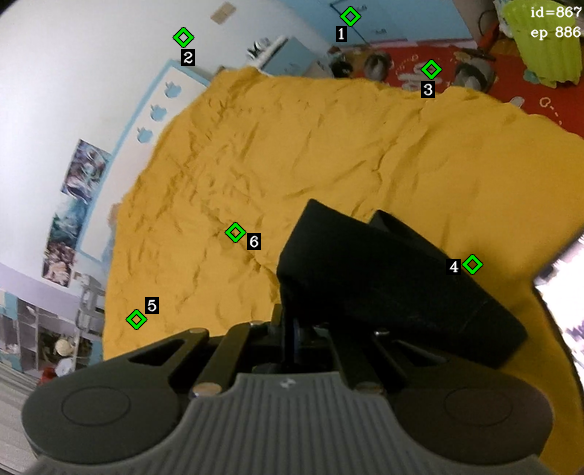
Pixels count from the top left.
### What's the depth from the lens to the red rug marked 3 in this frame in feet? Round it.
3

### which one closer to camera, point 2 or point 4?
point 4

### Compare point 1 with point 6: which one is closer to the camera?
point 6

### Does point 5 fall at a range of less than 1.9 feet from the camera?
no

